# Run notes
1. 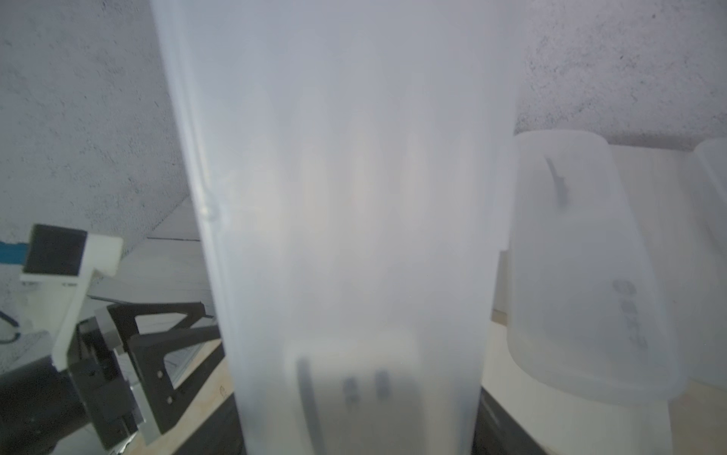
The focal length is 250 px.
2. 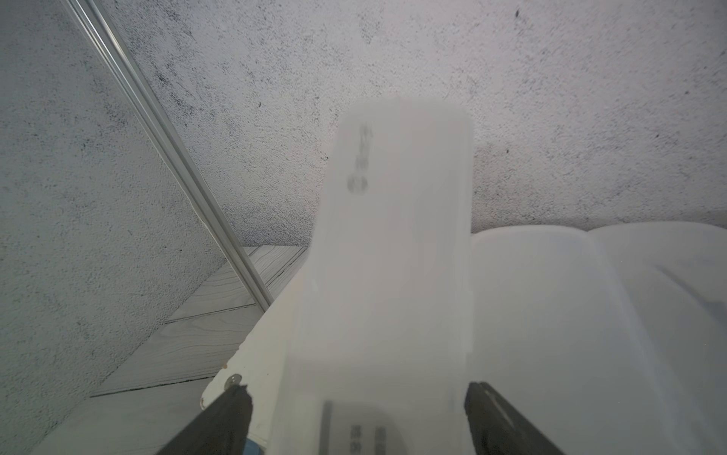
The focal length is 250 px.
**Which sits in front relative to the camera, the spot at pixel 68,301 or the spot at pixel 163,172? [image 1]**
The spot at pixel 68,301

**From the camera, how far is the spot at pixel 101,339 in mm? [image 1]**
~185 mm

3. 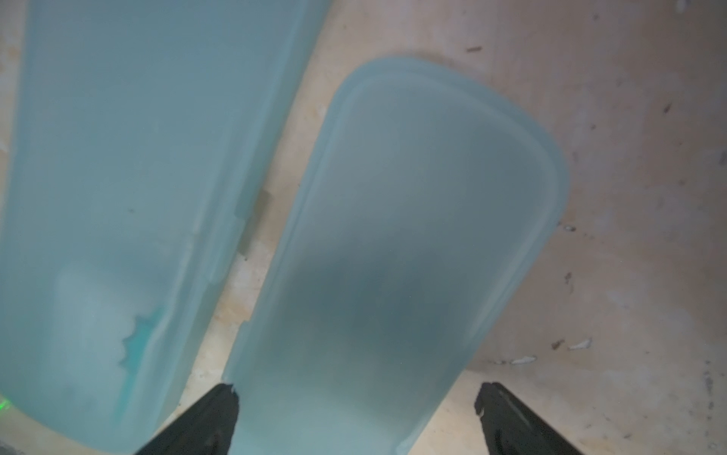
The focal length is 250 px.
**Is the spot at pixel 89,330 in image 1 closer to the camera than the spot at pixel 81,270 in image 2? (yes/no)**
Yes

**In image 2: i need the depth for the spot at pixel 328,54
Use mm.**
~292 mm

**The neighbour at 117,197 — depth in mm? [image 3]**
~96 mm

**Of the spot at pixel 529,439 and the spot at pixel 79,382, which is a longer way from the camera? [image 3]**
The spot at pixel 79,382

